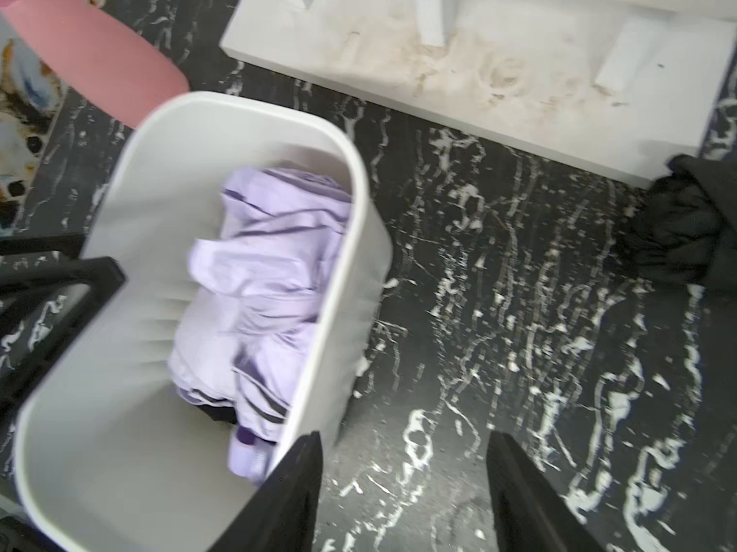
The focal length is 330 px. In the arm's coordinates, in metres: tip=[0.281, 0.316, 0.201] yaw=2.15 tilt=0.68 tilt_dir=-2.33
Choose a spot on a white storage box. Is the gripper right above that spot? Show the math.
White storage box: at (126, 482)
Where the gripper would land: (449, 374)
Gap right in the picture ≈ -0.206 m
Gap up in the picture ≈ -0.059 m
Picture right, in the arm's axes = (cos(yaw), sin(yaw)) = (cos(2.15), sin(2.15)) = (-0.547, 0.837)
Picture up, in the arm's axes = (-sin(yaw), cos(yaw)) = (-0.837, -0.547)
Move = gap right × picture right + gap up × picture up = -0.206 × (-0.547, 0.837) + (-0.059) × (-0.837, -0.547) = (0.162, -0.140) m
Goal = tip + move = (0.281, 0.316) + (0.162, -0.140) = (0.443, 0.176) m
Length of the move = √(0.162² + (-0.140)²) = 0.214 m
Lined up (within 0.02 m)? 0.214 ≥ 0.02, so no
